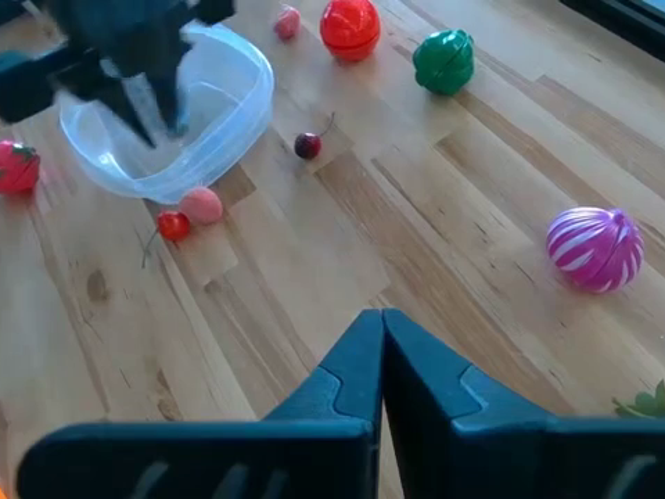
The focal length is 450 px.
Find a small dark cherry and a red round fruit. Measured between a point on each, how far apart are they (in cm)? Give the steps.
Small dark cherry: pixel (308, 144), depth ≈ 38.3 cm
Red round fruit: pixel (348, 27), depth ≈ 41.1 cm
Difference in the image plane ≈ 12.0 cm
Depth difference = 41.1 - 38.3 = 2.8 cm
Total distance = √(difference in the image plane² + depth difference²) = √(12.0² + 2.8²) = 12.3 cm
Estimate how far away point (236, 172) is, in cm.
39.8
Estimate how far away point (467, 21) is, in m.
0.43
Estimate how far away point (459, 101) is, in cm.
38.7
